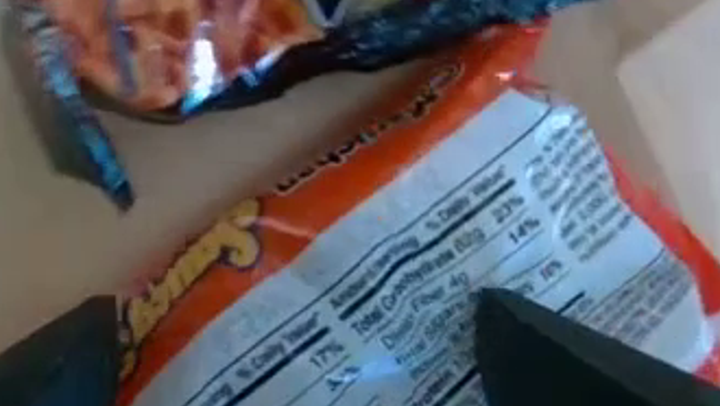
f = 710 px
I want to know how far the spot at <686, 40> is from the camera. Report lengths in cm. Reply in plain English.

It's 15.1 centimetres away.

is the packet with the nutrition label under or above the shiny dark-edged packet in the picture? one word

under

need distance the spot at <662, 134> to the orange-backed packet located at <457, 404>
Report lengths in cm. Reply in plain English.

approx 7.6 centimetres

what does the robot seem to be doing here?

picking up a food packet

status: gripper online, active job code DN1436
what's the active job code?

the active job code is DN1436.

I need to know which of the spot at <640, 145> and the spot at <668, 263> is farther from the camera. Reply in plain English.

The spot at <640, 145> is deeper.

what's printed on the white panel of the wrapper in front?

it has lines of black nutrition text with percentages and some thick black bars.

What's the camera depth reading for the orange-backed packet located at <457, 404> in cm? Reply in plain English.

It's roughly 10.7 centimetres from the lens.

